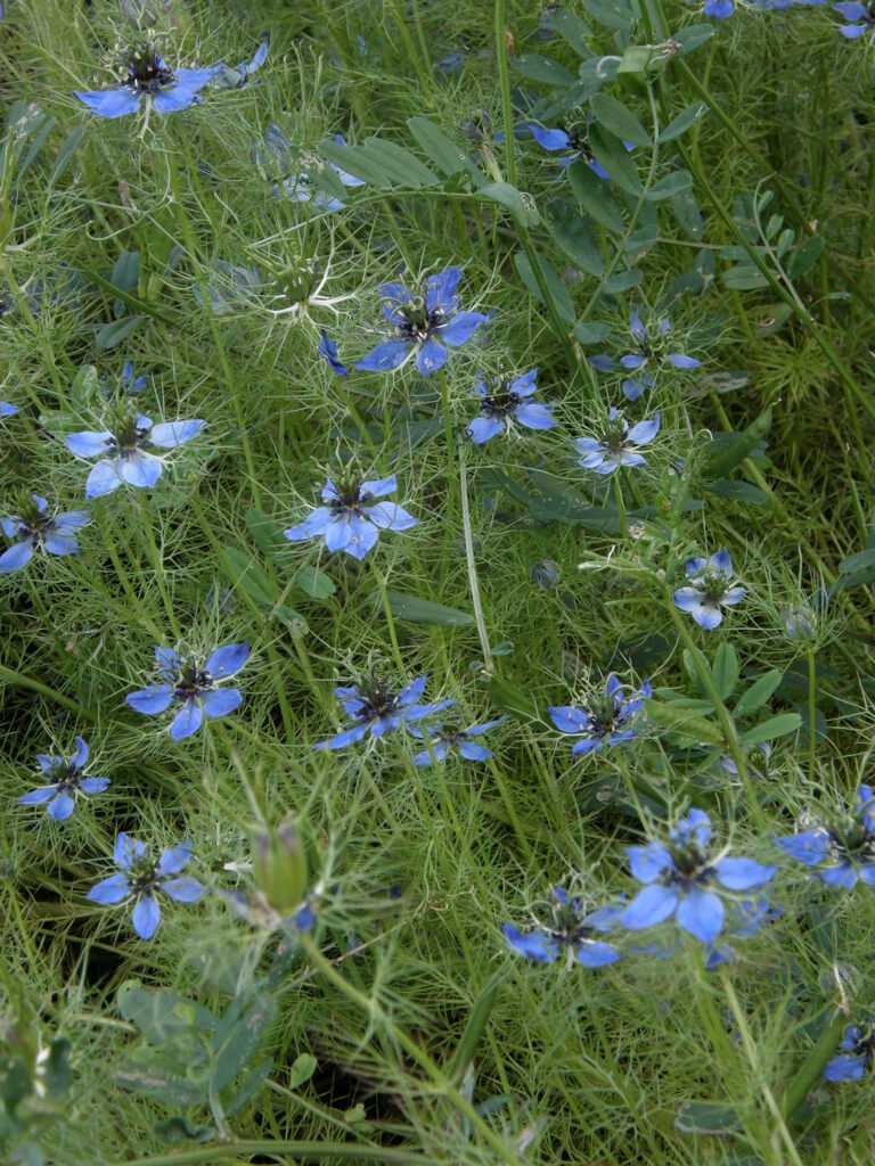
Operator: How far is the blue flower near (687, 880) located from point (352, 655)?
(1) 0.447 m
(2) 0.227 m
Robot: (2)
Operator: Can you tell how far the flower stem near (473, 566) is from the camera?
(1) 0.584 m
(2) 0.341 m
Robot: (1)
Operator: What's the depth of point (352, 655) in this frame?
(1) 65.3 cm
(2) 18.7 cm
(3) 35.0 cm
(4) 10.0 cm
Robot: (1)
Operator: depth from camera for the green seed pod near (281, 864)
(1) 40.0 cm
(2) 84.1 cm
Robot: (1)
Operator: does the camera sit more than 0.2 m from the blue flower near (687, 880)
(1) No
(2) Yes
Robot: (2)
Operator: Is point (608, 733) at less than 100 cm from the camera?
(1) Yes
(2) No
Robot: (1)
